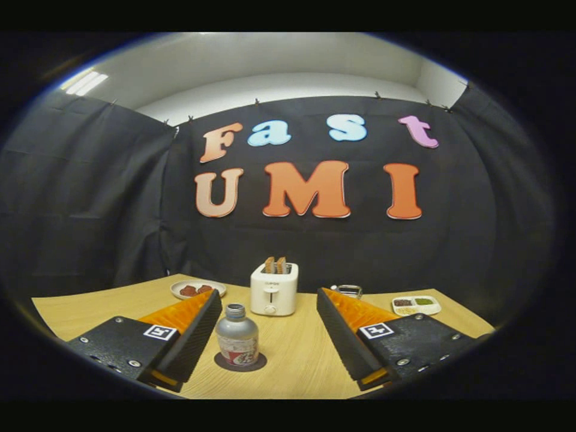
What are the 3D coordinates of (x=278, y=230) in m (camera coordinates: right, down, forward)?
(-0.044, 0.075, 0.878)

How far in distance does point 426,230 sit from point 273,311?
71.5cm

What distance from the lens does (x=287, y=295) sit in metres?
0.524

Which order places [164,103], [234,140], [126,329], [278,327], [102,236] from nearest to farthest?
[126,329] → [278,327] → [102,236] → [234,140] → [164,103]

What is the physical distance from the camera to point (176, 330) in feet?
0.218

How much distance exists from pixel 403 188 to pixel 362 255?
1.236 ft

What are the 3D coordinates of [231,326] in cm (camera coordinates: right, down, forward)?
(-8.2, 19.5, 24.9)

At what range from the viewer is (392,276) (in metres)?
0.729

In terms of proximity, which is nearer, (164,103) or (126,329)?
(126,329)

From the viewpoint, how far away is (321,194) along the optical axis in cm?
82.5

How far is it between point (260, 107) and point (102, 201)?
1.027 meters

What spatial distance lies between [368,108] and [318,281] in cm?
98.7

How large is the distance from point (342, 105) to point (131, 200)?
4.183ft

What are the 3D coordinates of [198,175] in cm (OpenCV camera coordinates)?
(-50.6, -27.5, 102.8)

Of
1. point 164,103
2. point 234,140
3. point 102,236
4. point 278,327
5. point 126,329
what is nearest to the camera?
point 126,329

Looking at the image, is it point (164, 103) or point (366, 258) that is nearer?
point (366, 258)

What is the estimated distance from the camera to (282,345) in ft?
1.189

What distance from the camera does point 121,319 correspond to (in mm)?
59

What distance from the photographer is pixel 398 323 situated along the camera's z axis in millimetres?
73

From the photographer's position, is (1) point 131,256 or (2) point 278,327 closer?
(2) point 278,327

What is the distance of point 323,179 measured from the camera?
0.827 meters

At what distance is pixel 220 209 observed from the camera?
0.973 m

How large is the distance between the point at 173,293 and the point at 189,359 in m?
0.700
